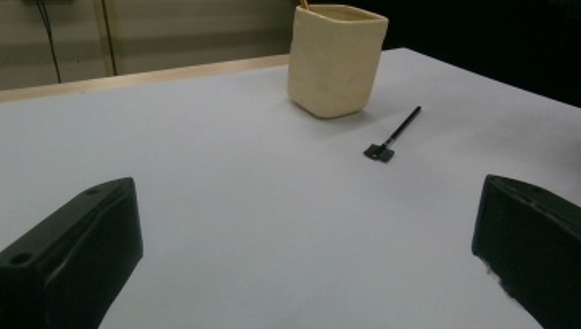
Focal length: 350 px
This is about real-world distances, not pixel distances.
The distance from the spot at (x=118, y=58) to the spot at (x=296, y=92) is 50 inches.
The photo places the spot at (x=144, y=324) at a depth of 7 inches.
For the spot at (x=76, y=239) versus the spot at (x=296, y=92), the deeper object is the spot at (x=296, y=92).
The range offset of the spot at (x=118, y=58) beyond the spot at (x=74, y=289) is 53 inches.
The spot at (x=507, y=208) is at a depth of 3 inches.
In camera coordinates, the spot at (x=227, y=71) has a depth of 22 inches.
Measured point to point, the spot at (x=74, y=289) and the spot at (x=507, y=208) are 4 inches apart.
